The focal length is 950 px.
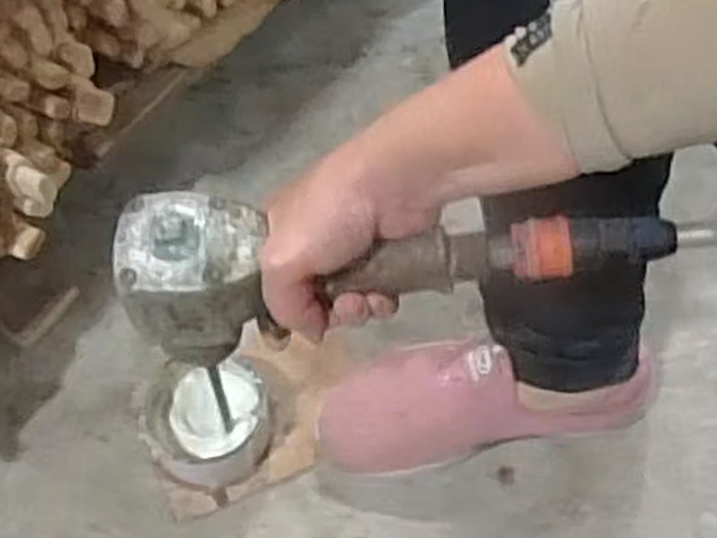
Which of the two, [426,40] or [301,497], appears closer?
[301,497]

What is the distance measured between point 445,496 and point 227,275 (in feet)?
1.03

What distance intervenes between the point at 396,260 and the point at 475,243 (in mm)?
39

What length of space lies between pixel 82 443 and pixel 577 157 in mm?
445

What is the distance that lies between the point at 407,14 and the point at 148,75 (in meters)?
0.30

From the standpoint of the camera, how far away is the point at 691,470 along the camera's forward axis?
2.222 ft

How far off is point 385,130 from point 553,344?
233 millimetres

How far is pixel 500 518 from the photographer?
0.66 metres

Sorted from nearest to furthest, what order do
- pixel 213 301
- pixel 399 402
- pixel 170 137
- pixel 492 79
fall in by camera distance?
pixel 492 79 < pixel 213 301 < pixel 399 402 < pixel 170 137

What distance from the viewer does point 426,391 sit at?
2.078 feet

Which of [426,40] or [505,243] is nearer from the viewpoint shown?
[505,243]

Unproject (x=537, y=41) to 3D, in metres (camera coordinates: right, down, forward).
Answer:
(0.069, -0.088, 0.367)

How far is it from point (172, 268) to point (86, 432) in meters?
0.31

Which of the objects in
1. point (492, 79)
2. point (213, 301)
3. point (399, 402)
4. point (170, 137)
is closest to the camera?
point (492, 79)

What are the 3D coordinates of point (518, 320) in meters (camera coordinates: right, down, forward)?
(0.098, 0.031, 0.579)

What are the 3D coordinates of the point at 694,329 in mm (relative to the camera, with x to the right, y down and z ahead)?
(260, 47, 733)

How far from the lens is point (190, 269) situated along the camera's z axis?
0.42 meters

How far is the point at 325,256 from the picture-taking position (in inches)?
16.47

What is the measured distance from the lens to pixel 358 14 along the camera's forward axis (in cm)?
88.5

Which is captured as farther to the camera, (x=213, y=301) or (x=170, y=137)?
(x=170, y=137)

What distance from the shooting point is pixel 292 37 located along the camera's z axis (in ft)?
2.81

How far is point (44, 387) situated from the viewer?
2.296ft

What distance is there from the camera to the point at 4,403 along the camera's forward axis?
2.272 ft
